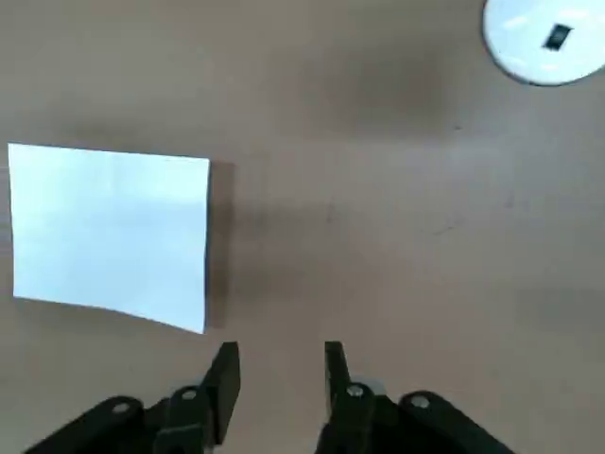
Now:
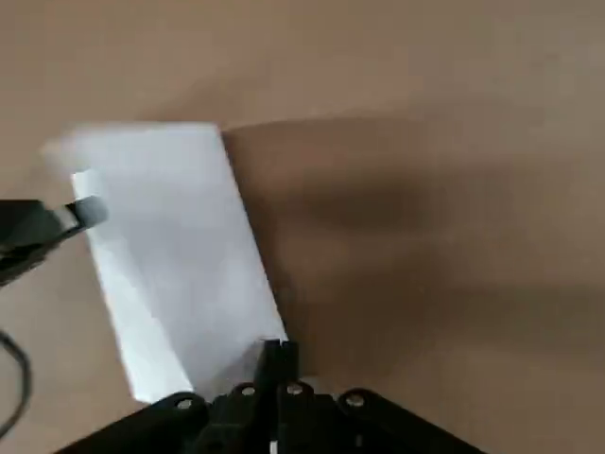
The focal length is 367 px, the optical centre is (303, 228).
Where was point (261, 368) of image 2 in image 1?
on the gripper
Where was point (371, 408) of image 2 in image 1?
on the gripper
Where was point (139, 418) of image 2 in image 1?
on the gripper
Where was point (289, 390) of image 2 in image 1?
on the gripper
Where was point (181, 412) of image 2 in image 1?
on the gripper
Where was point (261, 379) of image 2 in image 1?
on the gripper
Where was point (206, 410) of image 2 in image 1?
on the gripper
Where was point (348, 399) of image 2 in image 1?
on the gripper
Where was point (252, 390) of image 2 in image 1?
on the gripper
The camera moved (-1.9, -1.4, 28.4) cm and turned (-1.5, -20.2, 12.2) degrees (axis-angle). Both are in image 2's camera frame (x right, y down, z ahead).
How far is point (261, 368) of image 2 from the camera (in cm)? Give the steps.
Match in image 1: it moves with the camera, so can't triangulate
Depth by eye: about 12.5 cm
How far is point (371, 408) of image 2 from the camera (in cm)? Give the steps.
Match in image 1: it moves with the camera, so can't triangulate
Depth by eye: about 9.8 cm
